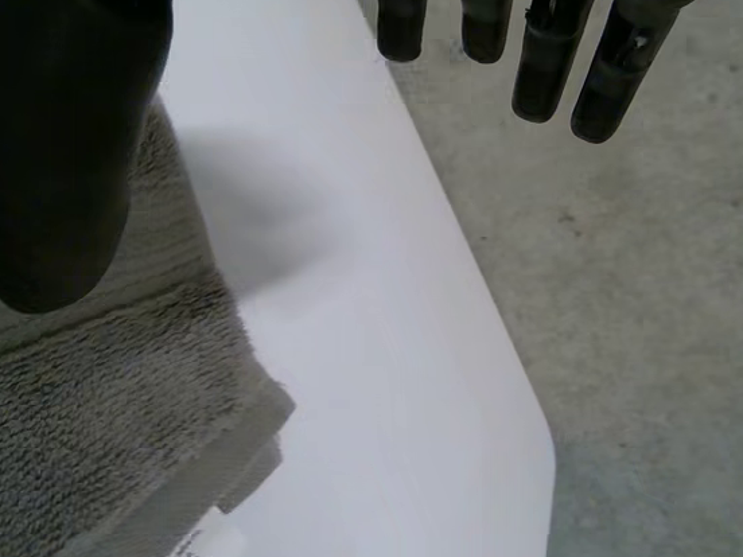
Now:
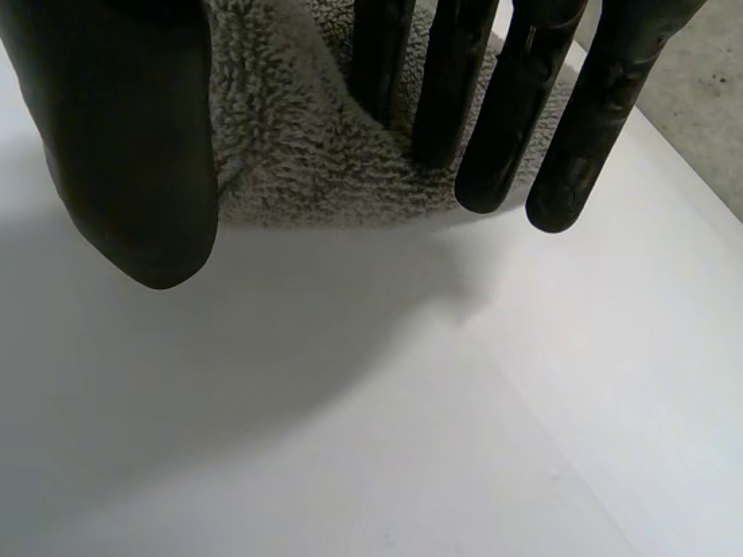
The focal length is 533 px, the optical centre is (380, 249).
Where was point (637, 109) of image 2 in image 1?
[380, 57]
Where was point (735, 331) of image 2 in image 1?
[317, 298]
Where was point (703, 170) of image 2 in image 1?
[427, 138]
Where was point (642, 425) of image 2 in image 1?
out of view
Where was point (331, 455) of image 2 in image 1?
out of view
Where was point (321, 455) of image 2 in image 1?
out of view
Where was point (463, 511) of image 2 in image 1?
out of view
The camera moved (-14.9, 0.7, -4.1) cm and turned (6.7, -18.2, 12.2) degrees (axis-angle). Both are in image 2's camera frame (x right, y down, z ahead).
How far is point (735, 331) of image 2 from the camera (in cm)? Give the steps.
Match in image 1: (317, 298)
Lens distortion: small
Without the rotation = (317, 298) rotated by (-6.7, 18.2, -12.2) degrees = (507, 357)
Shift in x = 507 - 735 = -228 px
Pixels from centre = 507 - 380 = 127 px
Depth = (focal length * move right - pixels from centre * move ahead) / shift = (533 * (-14.9) - 127 * (-4.1)) / (-228) = (-7941.7 - (-520.7)) / (-228) = -7421 / (-228) = 32.5 cm
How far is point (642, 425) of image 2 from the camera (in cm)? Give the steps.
Match in image 1: out of view, so can't triangulate
Depth: about 19.1 cm
